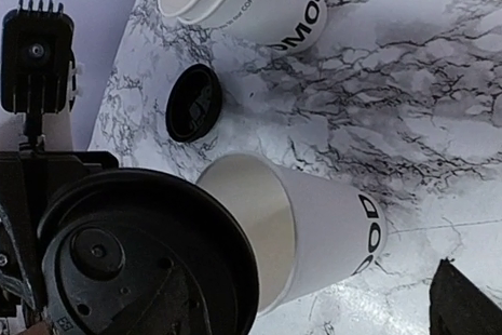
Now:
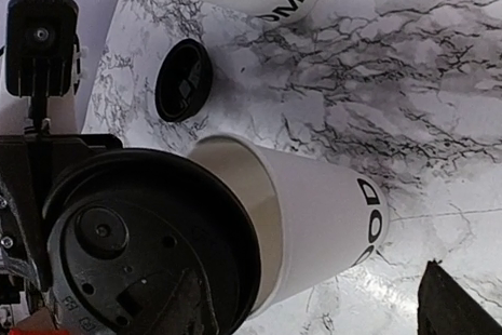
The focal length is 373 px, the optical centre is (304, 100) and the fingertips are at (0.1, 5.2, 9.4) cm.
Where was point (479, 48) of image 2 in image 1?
[470, 77]
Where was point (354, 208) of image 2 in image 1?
[356, 220]
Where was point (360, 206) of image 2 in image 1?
[360, 219]
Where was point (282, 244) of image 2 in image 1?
[291, 253]
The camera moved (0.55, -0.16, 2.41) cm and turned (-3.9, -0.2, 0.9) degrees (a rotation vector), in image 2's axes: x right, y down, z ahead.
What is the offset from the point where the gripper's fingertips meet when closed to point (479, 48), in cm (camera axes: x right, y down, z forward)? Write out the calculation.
Match in image 1: (470, 77)
Lens distortion: too large to triangulate
Depth by eye: about 20.2 cm
Right of the camera: about 10.3 cm
Down from the camera: about -3.1 cm
Offset = (right, down, depth) - fingertips = (10.3, -3.1, 20.2) - (0.1, 5.2, 9.4) = (10.2, -8.3, 10.8) cm
Would the fingertips close on that exact spot? no
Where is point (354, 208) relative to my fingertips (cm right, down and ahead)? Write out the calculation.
Match in image 1: (356, 220)
Lens distortion: too large to triangulate
Depth by eye: about 18.3 cm
Right of the camera = (x - centre x) * depth / focal length = (354 - 304) * 18.3 / 373 = 2.5 cm
Down from the camera = (y - centre y) * depth / focal length = (208 - 100) * 18.3 / 373 = 5.3 cm
Offset = (right, down, depth) - fingertips = (2.5, 5.3, 18.3) - (0.1, 5.2, 9.4) = (2.4, 0.1, 8.9) cm
Would the fingertips close on that exact spot? no
